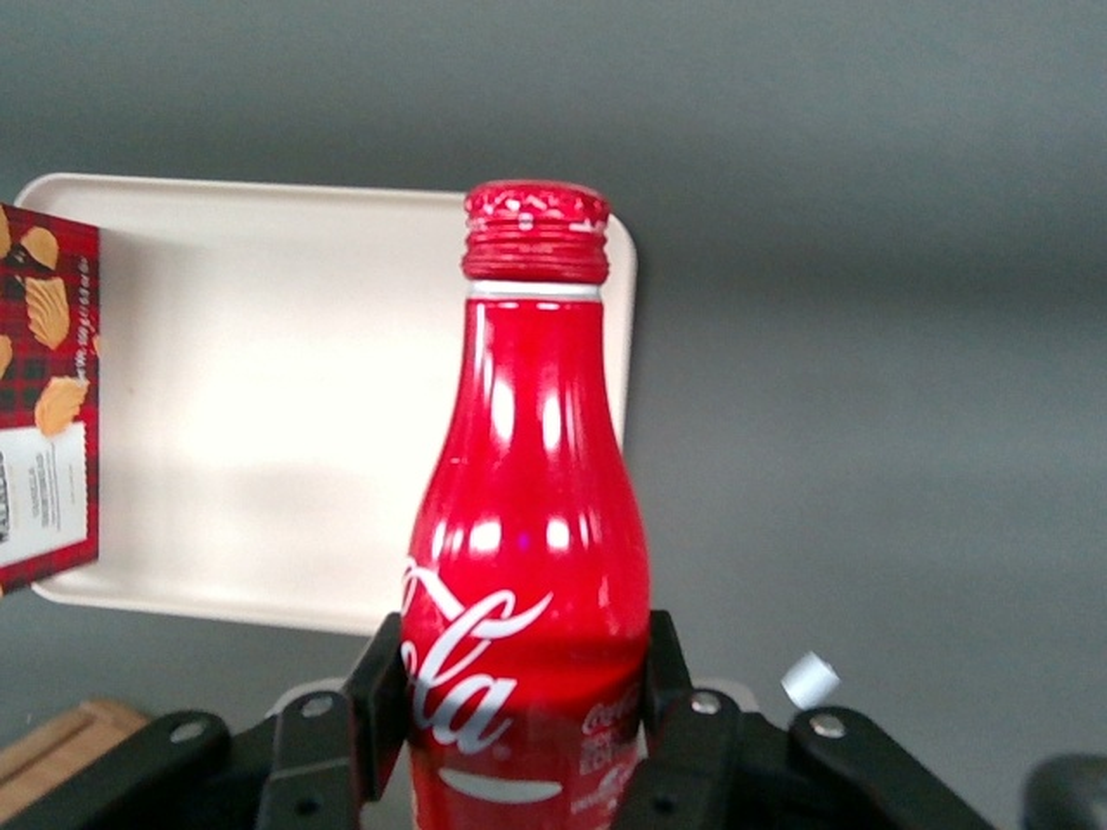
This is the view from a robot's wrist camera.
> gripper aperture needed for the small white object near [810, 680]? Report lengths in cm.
3.0 centimeters
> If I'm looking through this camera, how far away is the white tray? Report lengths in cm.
41.3 centimeters
